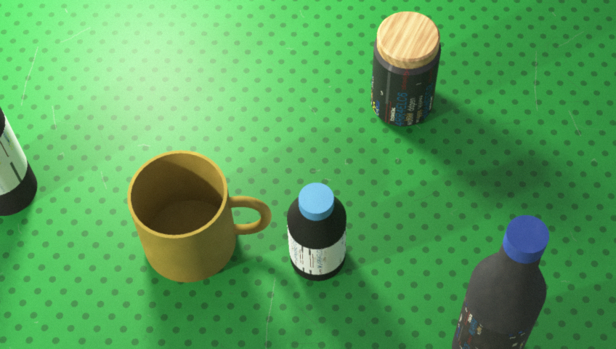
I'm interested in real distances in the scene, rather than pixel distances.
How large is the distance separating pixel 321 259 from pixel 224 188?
0.11m

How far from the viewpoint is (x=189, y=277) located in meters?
0.95

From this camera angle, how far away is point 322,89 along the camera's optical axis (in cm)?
106.9

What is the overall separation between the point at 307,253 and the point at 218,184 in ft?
0.35

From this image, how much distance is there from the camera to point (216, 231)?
0.91 meters

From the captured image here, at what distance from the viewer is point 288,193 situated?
39.70 inches

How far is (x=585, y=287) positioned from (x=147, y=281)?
0.41 m

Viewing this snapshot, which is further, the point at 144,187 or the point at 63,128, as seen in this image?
the point at 63,128

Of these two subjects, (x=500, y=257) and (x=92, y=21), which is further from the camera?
(x=92, y=21)

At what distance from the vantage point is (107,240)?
0.99 metres

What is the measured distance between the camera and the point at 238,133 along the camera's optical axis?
104.4cm

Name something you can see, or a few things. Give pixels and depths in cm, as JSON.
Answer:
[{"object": "jar", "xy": [404, 68], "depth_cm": 95.9}, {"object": "mug", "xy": [186, 207], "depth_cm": 99.8}]

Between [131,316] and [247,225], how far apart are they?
136 millimetres

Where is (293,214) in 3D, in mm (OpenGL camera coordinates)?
(-12, -35, -895)

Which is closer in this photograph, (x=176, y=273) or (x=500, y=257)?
(x=500, y=257)

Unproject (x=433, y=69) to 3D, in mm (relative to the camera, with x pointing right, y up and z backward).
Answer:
(118, 99, -970)

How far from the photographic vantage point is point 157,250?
0.91 metres

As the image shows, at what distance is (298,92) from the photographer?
1.07m
